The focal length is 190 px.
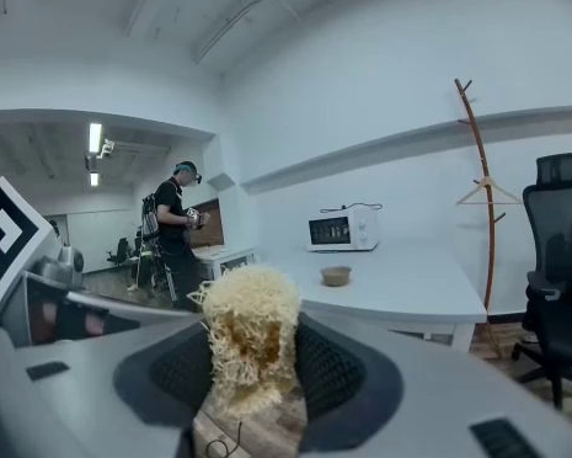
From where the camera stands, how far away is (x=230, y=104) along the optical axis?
1998 millimetres

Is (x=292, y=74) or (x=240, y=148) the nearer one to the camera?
(x=292, y=74)

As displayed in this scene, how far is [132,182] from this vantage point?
158.64 inches

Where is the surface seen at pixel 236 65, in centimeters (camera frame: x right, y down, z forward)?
(-55.9, -212.0, 187.2)

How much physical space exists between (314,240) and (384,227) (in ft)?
2.04

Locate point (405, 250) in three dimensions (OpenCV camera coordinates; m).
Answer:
(0.646, 0.117, 0.946)

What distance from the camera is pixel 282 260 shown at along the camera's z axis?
3.743 feet

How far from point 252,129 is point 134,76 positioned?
1.37m

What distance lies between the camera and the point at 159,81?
133.4 cm

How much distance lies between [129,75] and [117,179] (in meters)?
4.37

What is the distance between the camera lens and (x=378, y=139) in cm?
125.2

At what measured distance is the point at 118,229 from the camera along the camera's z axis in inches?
152.89

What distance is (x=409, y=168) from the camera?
1.26 metres

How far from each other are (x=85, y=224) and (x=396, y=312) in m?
6.16

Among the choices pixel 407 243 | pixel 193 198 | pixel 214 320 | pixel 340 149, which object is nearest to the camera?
pixel 214 320

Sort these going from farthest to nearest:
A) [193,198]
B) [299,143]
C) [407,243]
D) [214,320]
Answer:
[193,198] → [299,143] → [407,243] → [214,320]

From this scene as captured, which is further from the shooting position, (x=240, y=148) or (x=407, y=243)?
(x=240, y=148)

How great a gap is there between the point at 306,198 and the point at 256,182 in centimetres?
64.7

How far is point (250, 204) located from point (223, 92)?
1592 millimetres

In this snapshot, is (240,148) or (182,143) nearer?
(240,148)

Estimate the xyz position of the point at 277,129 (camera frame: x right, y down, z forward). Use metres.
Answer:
(-0.062, -0.967, 1.689)

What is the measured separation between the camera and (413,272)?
631 mm

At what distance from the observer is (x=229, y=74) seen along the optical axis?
196.3cm
